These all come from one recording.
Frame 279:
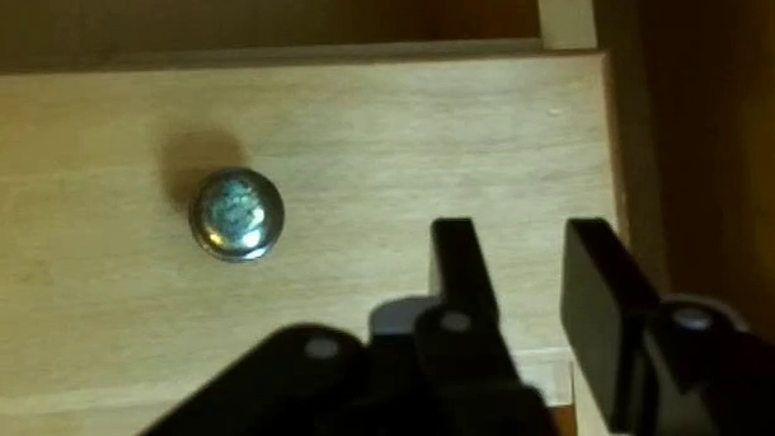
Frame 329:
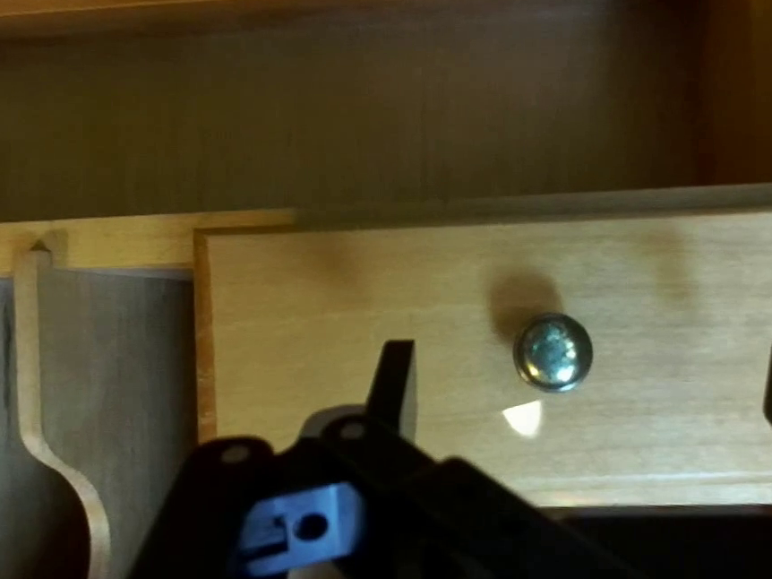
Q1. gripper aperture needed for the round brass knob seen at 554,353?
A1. about 2.3 cm

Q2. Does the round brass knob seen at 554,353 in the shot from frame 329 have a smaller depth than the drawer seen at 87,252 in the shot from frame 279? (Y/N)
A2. Y

